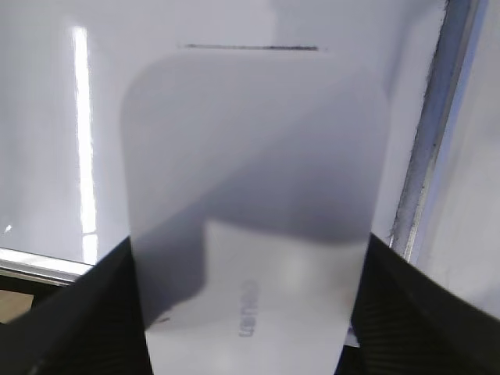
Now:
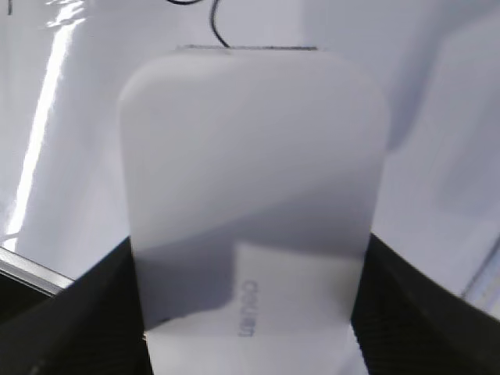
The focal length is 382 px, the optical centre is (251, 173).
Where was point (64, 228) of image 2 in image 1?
[21, 210]
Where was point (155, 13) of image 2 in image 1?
out of view
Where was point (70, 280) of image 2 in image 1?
[40, 258]
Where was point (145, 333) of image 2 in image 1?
moved
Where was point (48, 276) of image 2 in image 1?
[20, 259]
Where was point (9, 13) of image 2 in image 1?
out of view
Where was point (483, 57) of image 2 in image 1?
out of view
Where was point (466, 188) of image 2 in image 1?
[376, 38]
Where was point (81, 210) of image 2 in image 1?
[28, 187]
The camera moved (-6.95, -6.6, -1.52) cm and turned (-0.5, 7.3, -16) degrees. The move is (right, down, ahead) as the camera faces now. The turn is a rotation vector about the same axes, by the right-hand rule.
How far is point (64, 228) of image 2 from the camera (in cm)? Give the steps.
Match in image 1: (21, 210)
Lens distortion: small
Without the rotation = (21, 210) rotated by (0.5, -7.3, 16) degrees = (-52, 132)
Shift in x = -52 − 64 = -116 px
Pixels from centre = -52 − 251 = -303 px
Depth = (focal length × move right − pixels from centre × move ahead) / shift = (382 × (-6.95) − (-303) × (-1.52)) / (-116) = (-2654.9 − 460.56) / (-116) = -3115.46 / (-116) = 26.9 cm
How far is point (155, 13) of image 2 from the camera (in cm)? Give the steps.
Match in image 1: out of view, so can't triangulate
Depth by eye ≈ 22.5 cm
